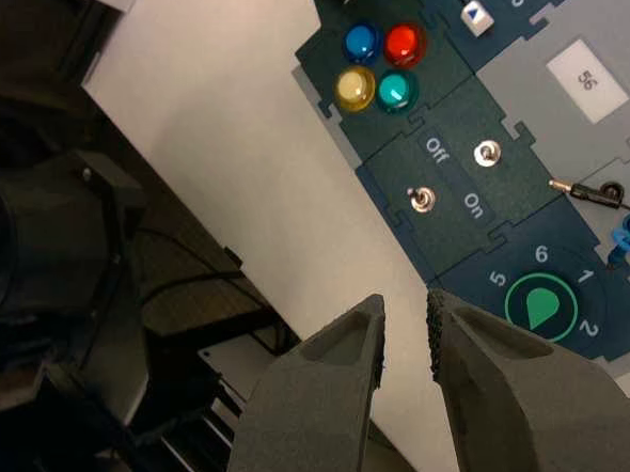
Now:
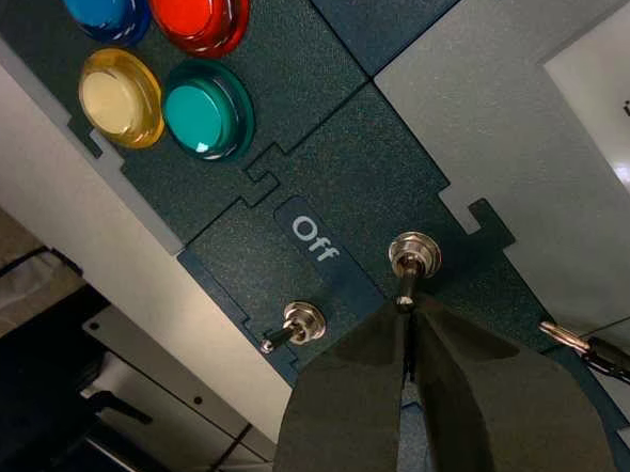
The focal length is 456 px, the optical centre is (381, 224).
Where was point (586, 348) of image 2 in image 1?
[571, 187]
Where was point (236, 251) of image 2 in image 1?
[393, 161]
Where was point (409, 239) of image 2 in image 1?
[485, 144]
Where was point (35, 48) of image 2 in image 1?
[319, 66]
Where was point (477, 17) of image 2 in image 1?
[519, 48]
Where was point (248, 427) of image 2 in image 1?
hidden
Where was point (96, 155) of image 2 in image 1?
[328, 117]
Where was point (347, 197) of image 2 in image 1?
[457, 126]
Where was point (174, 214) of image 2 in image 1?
[363, 143]
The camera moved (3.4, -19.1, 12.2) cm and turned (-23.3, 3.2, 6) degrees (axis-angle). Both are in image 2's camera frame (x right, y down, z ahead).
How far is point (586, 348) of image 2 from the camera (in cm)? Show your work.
In image 1: (571, 187)
Lens distortion: small
Without the rotation = (571, 187) rotated by (23.3, -3.2, -6) degrees = (549, -36)
Shift in y = -36 - 348 = -384 px
Pixels from centre = -36 - 224 = -260 px
Depth = (focal length × move down - pixels from centre × move ahead) / shift = (456 × (-19.1) - (-260) × 12.2) / (-384) = (-8709.6 - (-3172)) / (-384) = -5537.6 / (-384) = 14.4 cm
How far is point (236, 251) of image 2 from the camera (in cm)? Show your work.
In image 1: (393, 161)
Lens distortion: small
Without the rotation = (393, 161) rotated by (23.3, -3.2, -6) degrees = (348, -51)
Shift in y = -51 - 251 = -302 px
Pixels from centre = -51 - 224 = -275 px
Depth = (focal length × move down - pixels from centre × move ahead) / shift = (456 × (-19.1) - (-275) × 12.2) / (-302) = (-8709.6 - (-3355)) / (-302) = -5354.6 / (-302) = 17.7 cm
